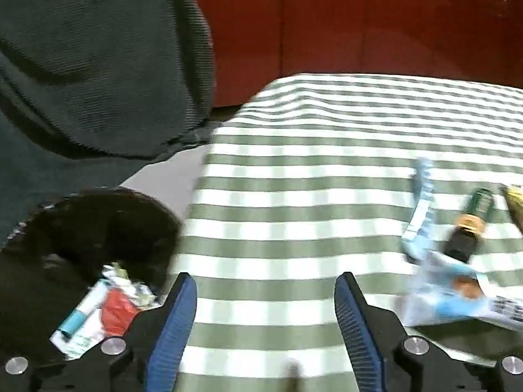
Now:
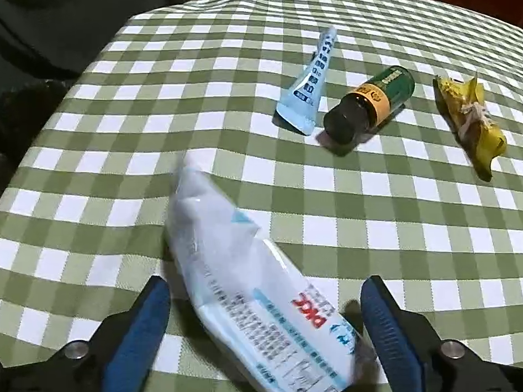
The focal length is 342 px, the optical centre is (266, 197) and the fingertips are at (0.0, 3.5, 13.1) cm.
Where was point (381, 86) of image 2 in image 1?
[481, 216]
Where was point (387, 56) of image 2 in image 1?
[462, 170]
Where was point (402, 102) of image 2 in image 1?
[488, 220]
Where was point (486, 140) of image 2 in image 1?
out of view
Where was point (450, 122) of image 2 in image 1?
[520, 228]
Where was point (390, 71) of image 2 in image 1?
[478, 195]
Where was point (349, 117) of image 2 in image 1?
[461, 249]
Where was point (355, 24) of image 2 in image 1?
[421, 130]
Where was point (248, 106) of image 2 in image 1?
[381, 246]
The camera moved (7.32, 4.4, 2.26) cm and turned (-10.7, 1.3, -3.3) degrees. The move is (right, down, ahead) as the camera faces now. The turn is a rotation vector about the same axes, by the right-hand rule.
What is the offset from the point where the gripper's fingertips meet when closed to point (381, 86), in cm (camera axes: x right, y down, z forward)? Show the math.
Match in image 1: (481, 216)
Lens distortion: too large to triangulate
Estimated depth ≈ 17.2 cm
Right of the camera ≈ 6.3 cm
Down from the camera ≈ -6.1 cm
Offset = (right, down, depth) - fingertips = (6.3, -6.1, 17.2) - (0.0, 3.5, 13.1) = (6.3, -9.6, 4.1) cm
Between the fingers? no
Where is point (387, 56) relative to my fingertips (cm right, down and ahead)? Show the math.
Match in image 1: (462, 170)
Lens distortion: too large to triangulate
Estimated depth ≈ 22.8 cm
Right of the camera ≈ 9.0 cm
Down from the camera ≈ -10.5 cm
Offset = (right, down, depth) - fingertips = (9.0, -10.5, 22.8) - (0.0, 3.5, 13.1) = (9.0, -14.0, 9.7) cm
Between the fingers? no
